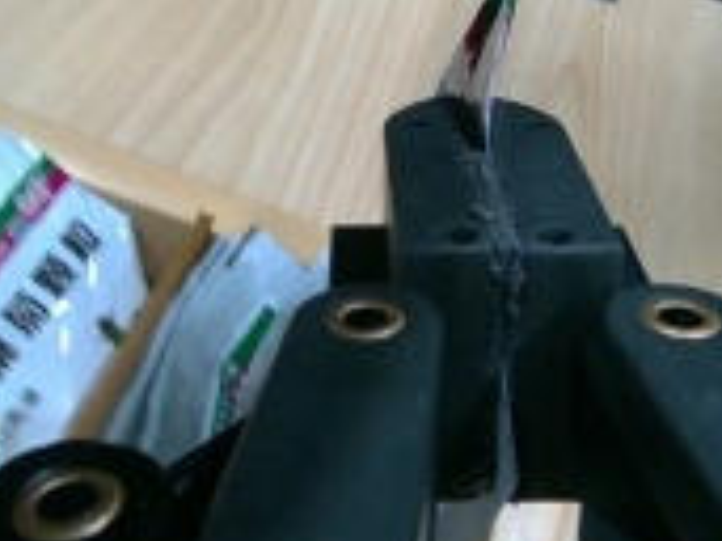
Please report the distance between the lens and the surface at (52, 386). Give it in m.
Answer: 0.165 meters
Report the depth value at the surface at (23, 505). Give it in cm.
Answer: 6.3 centimeters
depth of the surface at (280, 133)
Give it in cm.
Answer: 31.1 centimeters
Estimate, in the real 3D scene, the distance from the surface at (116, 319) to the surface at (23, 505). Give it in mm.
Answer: 117 millimeters
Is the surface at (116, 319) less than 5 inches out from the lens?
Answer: no
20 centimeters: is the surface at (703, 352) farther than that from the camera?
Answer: no
